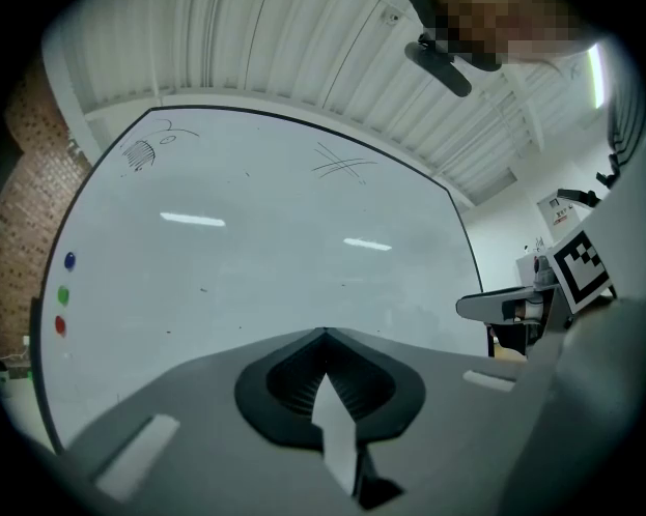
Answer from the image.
Prompt: Give me the direct distance from the bare whiteboard seen at [262, 250] to the spot at pixel [445, 317]. A rough figure will do.
Response: About 43 centimeters apart.

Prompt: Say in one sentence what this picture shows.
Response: It is a wide-angle view from a gripper-mounted camera facing a large whiteboard with a few dark scribbles near its top.

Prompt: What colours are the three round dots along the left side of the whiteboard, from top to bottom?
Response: They are blue, green and red.

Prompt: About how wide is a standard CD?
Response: A standard CD is about 12 centimetres across.

Prompt: What is the depth value of the bare whiteboard seen at [262, 250]? A rough figure will do.
Response: Looks like 23 centimeters.

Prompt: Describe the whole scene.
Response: A large, mostly empty whiteboard with a dark frame fills the middle of the view, under a white ribbed ceiling. A brown, brick-like surface is visible on the left, and a square black-and-white marker is on the right. Parts of the gripper fill the bottom, and a pixelated area covers a face at the top right.

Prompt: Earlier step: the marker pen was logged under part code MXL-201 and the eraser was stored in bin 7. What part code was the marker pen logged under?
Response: The marker pen was logged under part code MXL-201.

Prompt: How far does the camera sit from the spot at pixel [445, 317]? A rough figure will do.
Response: It's 31 centimeters away.

